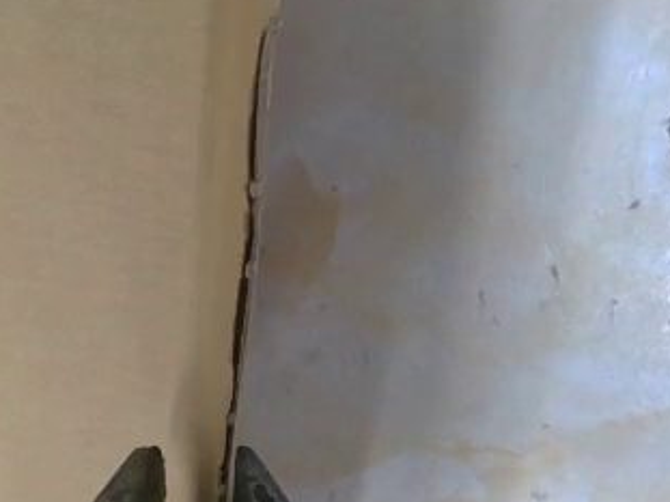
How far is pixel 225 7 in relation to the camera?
140mm

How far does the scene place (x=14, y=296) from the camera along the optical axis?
16.3cm

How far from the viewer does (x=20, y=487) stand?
0.178m

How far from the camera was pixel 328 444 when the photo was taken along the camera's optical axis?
0.164 metres

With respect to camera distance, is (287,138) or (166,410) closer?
(287,138)

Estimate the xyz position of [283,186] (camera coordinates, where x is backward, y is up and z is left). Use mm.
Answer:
(-148, 10, 9)

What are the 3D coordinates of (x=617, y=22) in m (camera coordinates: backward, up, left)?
(-0.133, 0.030, -0.037)

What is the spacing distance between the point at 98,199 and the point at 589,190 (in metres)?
0.077

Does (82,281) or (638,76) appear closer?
(638,76)

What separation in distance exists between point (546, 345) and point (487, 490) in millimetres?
29

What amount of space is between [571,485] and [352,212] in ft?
0.194

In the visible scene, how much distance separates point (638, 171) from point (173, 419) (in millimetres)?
89

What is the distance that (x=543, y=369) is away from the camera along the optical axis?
0.152 meters

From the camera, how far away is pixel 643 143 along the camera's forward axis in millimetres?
137

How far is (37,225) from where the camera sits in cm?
15.7

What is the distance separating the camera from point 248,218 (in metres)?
0.151

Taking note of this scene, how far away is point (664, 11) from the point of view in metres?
0.131

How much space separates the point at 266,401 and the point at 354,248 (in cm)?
3.3

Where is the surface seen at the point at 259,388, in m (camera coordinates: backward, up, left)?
(-0.162, -0.024, 0.014)

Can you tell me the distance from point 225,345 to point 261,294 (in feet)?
0.041

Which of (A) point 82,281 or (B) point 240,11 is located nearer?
(B) point 240,11
